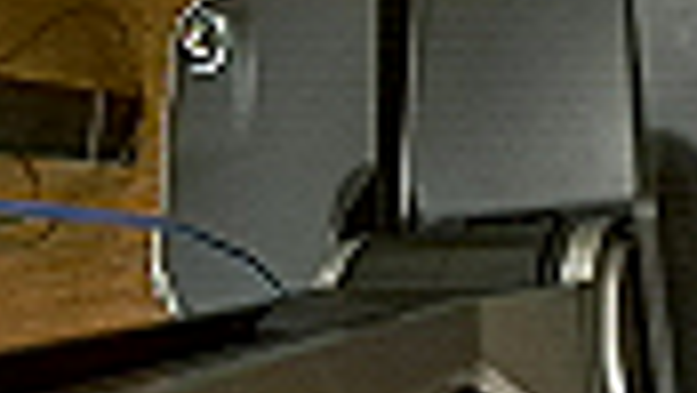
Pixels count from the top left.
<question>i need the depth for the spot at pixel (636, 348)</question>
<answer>35.0 cm.</answer>
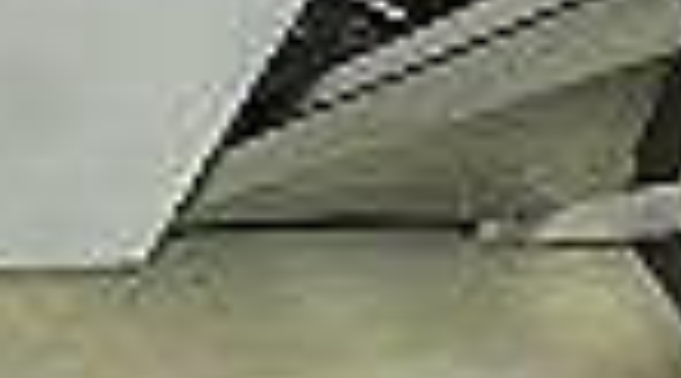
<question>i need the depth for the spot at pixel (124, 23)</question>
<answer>61.0 cm.</answer>
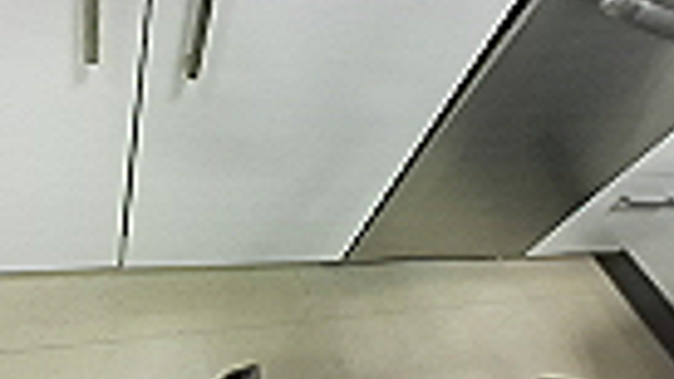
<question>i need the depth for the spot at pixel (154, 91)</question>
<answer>57.7 cm.</answer>
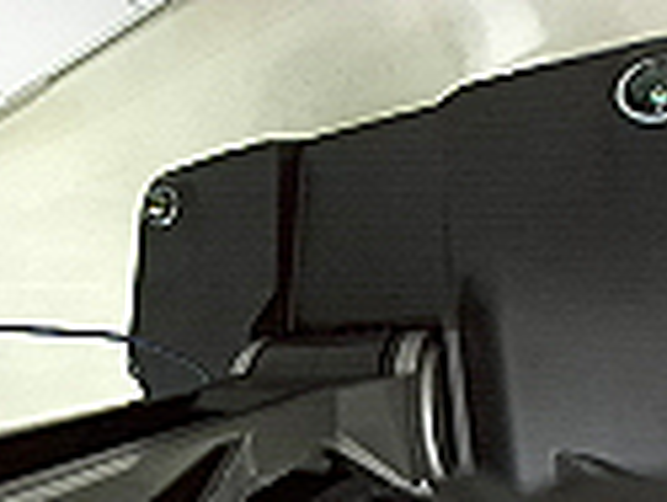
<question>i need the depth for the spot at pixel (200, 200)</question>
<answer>60.7 cm.</answer>
